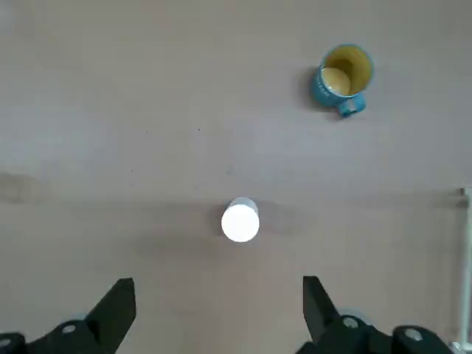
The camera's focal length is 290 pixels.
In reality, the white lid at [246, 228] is 6 cm wide.
